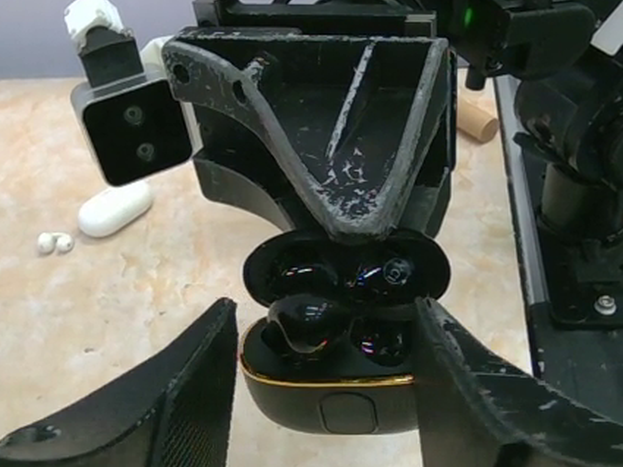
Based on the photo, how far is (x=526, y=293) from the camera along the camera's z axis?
45.1 centimetres

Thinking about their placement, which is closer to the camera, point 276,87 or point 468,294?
point 276,87

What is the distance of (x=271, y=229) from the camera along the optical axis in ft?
1.709

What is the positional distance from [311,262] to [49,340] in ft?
1.192

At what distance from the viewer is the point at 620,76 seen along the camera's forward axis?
0.351 m

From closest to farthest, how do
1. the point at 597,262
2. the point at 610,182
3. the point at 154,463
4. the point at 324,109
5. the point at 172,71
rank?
the point at 154,463 → the point at 324,109 → the point at 172,71 → the point at 610,182 → the point at 597,262

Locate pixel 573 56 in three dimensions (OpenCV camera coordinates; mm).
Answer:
(129, -87, 306)

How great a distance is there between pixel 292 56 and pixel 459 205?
332mm

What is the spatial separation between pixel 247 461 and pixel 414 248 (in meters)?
0.265

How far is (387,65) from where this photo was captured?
0.200 meters

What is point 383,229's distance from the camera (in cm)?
15.3

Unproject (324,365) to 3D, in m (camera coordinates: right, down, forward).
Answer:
(0.003, 0.031, 0.151)

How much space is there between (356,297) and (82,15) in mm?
187

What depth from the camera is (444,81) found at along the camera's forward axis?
194 mm

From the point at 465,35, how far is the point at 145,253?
1.038 feet

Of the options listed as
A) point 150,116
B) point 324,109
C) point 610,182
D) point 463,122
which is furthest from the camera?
point 463,122

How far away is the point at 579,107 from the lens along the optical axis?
1.213 ft

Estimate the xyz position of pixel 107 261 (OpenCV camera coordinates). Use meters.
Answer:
(-0.164, 0.023, 0.514)

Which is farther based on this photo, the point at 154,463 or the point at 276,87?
the point at 276,87

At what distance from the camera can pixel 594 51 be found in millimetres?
362

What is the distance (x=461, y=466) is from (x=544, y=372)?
33.1cm

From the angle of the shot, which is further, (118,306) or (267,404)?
(118,306)

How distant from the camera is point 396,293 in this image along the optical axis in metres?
0.155
